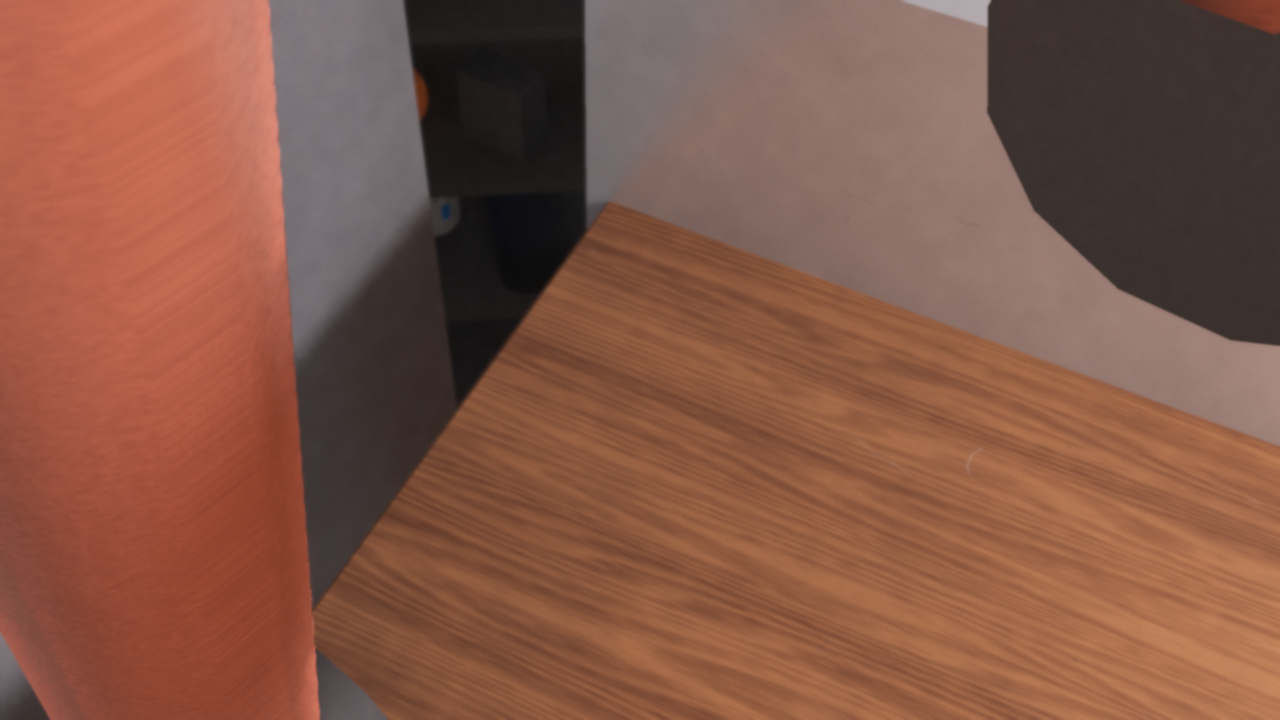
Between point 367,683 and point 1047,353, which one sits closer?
point 367,683

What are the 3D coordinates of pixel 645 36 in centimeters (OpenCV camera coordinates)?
(0.2, -12.5, 53.4)

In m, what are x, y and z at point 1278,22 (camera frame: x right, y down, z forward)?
(0.064, -0.034, 0.137)

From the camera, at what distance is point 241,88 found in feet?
0.407

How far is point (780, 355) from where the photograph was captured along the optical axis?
0.559 m

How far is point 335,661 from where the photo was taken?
469mm

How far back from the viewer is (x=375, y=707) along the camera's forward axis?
33.8 centimetres

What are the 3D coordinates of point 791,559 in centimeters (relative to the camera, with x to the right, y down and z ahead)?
(5.5, 7.2, 49.9)

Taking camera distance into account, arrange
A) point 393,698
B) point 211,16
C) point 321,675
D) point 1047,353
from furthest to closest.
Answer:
1. point 1047,353
2. point 393,698
3. point 321,675
4. point 211,16

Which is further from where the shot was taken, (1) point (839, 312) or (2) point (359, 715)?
(1) point (839, 312)

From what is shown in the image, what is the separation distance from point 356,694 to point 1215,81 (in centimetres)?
25.5

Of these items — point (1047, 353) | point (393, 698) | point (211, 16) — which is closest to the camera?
point (211, 16)

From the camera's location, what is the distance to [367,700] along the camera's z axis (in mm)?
336

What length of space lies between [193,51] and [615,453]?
1.376 feet

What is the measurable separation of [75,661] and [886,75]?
0.373 metres

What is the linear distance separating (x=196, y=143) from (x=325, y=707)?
0.778ft

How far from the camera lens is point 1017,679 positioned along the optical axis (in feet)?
1.547

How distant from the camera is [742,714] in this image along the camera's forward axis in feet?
1.512

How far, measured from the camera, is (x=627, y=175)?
595 mm

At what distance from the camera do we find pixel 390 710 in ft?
1.505

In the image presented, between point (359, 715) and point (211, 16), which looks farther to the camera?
point (359, 715)

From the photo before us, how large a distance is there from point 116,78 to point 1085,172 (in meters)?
0.110

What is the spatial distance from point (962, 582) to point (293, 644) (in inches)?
12.43
